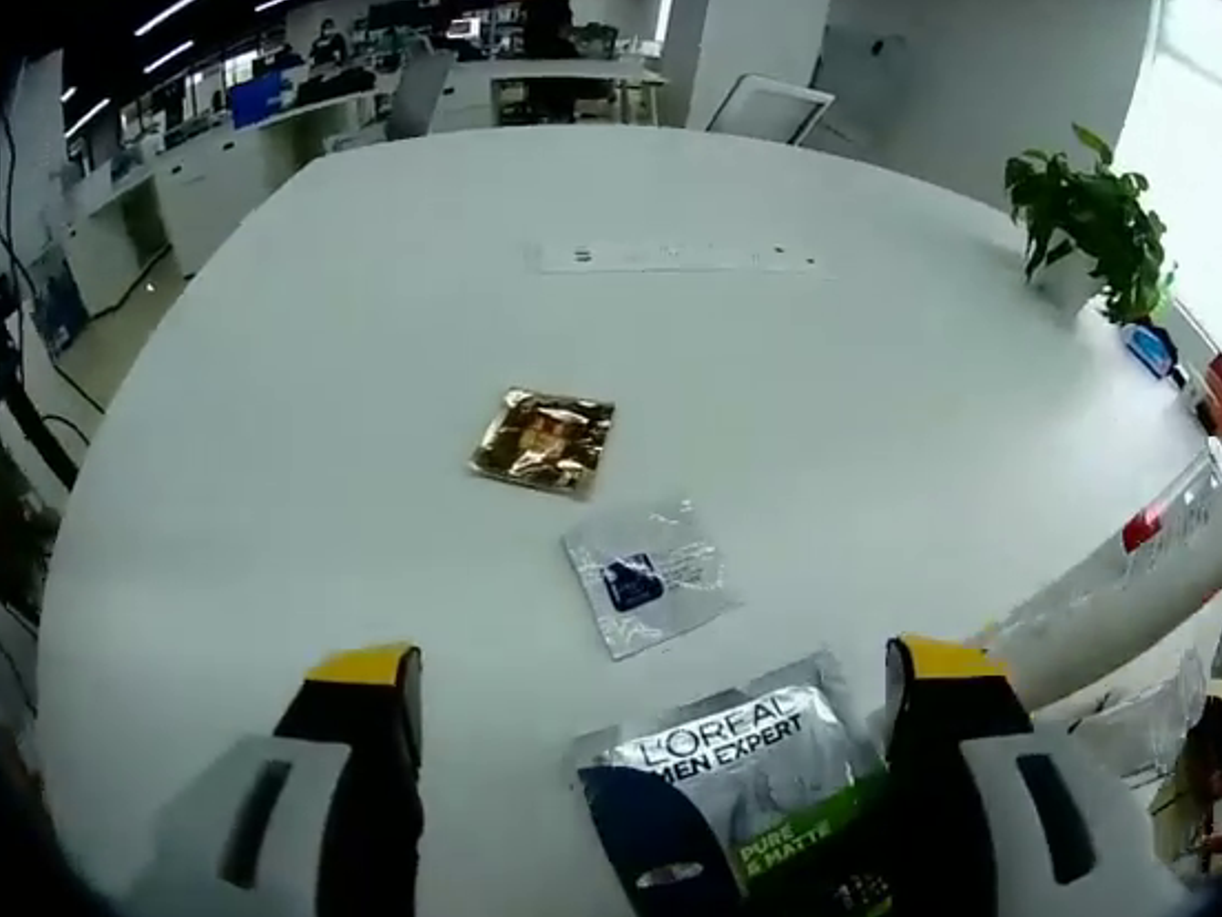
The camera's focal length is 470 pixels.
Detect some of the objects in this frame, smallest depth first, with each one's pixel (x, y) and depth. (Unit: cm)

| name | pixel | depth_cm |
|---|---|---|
| clear plastic bag | [649, 574] | 20.4 |
| gold foil sachet | [543, 441] | 24.6 |
| white plastic strip | [585, 258] | 38.2 |
| white chair | [762, 107] | 89.7 |
| white chair | [417, 96] | 128.5 |

